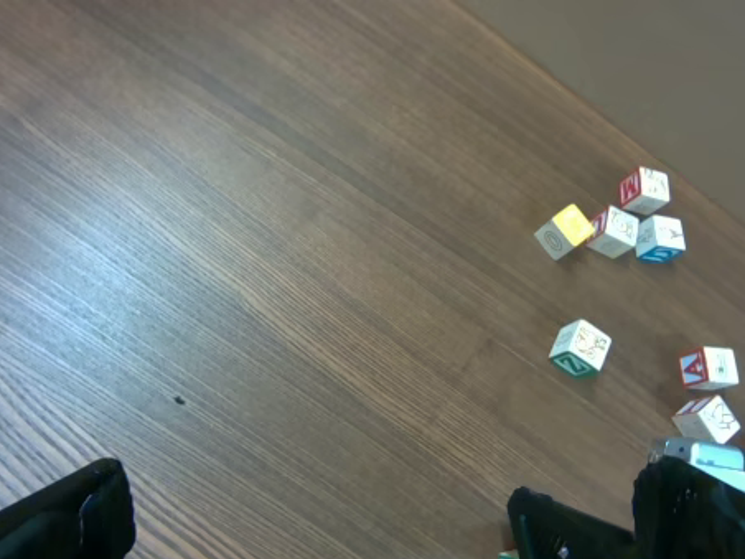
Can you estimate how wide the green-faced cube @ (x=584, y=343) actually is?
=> 3.9 cm
